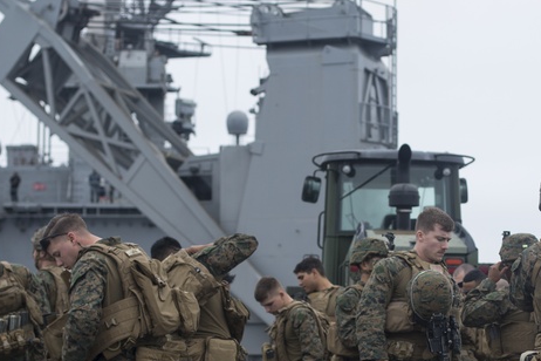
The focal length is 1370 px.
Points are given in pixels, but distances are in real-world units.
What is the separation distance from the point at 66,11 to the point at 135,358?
2421cm

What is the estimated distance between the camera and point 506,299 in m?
7.34

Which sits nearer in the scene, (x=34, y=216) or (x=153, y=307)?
(x=153, y=307)

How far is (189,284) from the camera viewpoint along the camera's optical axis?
299 inches

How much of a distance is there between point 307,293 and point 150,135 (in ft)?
70.5

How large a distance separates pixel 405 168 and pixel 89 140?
17.9m

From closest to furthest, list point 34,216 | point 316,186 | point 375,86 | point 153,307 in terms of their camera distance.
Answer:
1. point 153,307
2. point 316,186
3. point 375,86
4. point 34,216

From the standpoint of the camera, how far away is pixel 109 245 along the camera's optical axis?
23.3 ft

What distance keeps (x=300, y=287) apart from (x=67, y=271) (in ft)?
10.8

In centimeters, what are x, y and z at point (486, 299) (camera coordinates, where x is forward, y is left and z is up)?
(744, -118, -65)

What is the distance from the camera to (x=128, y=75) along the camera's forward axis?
37445 millimetres

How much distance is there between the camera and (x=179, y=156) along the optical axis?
31.2 m

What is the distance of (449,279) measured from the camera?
7.72 m

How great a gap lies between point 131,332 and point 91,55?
83.5ft

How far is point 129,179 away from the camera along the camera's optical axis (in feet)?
98.5

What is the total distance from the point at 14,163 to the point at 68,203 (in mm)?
4231

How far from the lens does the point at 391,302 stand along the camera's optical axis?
7839mm

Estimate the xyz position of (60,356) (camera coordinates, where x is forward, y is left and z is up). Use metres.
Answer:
(8.34, 1.27, -1.07)

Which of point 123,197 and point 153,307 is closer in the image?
point 153,307

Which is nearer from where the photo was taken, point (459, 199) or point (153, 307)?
point (153, 307)

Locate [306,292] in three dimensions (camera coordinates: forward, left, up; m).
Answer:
(11.25, -0.29, -0.92)

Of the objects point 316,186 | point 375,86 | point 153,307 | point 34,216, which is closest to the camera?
point 153,307

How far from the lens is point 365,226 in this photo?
13484mm
